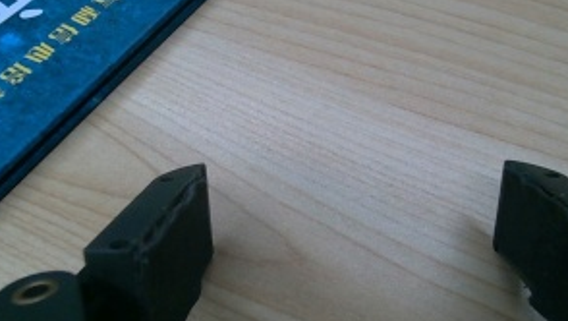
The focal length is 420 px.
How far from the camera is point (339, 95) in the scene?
5.11 inches

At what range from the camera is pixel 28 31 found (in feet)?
0.49

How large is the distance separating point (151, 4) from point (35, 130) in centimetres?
5.7

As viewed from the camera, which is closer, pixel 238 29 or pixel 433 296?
pixel 433 296

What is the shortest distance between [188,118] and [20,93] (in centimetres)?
5.3

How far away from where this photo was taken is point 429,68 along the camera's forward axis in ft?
0.43

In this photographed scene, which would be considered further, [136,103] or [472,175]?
[136,103]

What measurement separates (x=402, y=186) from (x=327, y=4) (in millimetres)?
76

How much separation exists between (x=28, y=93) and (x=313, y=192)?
0.09 m

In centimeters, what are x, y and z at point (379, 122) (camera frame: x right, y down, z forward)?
(2.9, -1.1, 12.4)

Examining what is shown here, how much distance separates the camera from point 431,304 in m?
0.10

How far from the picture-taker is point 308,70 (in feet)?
0.45

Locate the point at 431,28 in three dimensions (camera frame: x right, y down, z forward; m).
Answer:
(0.051, -0.046, 0.142)

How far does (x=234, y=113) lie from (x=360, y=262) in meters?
0.06

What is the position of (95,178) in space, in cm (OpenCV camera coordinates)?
(-5.2, 0.5, 12.1)

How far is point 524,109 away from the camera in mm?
122

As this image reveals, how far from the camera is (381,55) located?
13.7cm

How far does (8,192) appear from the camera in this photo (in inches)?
4.79

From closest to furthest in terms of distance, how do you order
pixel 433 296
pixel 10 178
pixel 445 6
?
pixel 433 296
pixel 10 178
pixel 445 6

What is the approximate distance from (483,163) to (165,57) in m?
0.11

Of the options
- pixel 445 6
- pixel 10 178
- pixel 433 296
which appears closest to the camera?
pixel 433 296

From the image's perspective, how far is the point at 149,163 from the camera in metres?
0.12

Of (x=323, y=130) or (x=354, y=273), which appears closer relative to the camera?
(x=354, y=273)
